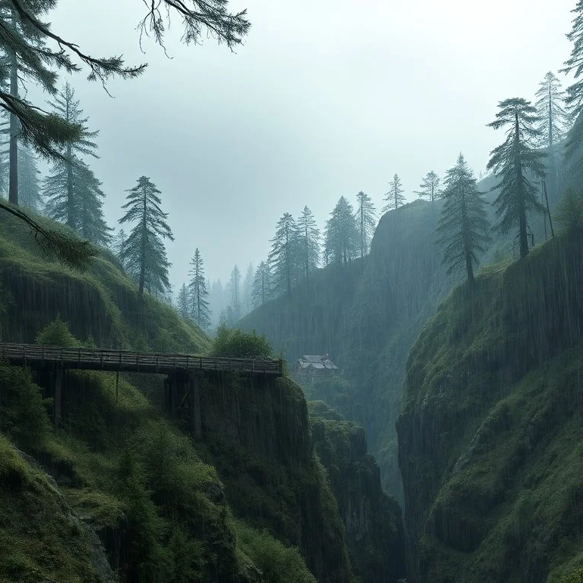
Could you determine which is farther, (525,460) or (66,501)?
(525,460)

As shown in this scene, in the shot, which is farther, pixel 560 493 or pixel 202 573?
pixel 560 493

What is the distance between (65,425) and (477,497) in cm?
2702

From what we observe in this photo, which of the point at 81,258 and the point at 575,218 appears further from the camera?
the point at 575,218

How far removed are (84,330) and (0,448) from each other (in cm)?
2429

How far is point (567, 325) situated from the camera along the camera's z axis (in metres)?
46.1

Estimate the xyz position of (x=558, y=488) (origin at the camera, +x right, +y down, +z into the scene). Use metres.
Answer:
(14.93, 11.04, 36.81)

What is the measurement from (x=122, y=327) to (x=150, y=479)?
72.5 ft

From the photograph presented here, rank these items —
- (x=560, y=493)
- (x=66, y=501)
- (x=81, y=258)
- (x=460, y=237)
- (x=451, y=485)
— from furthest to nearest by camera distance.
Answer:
(x=460, y=237), (x=451, y=485), (x=560, y=493), (x=66, y=501), (x=81, y=258)

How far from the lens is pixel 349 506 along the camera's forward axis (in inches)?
2104

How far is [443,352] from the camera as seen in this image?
186ft

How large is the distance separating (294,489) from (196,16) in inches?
1148

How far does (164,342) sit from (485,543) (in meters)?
25.6

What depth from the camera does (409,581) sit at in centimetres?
5125

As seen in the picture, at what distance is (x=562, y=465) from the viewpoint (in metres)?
38.1

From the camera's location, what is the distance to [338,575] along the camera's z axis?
38.5m

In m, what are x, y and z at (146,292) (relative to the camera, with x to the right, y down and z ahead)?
(-12.22, 0.07, 56.26)

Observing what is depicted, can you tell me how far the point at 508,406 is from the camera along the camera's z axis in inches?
1781

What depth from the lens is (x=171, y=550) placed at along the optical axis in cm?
2205

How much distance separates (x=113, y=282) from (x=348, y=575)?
26.3 m

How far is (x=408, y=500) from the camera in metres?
56.5

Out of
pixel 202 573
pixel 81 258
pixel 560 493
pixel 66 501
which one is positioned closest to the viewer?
pixel 81 258

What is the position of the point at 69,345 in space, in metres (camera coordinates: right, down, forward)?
(-9.86, 2.39, 29.69)
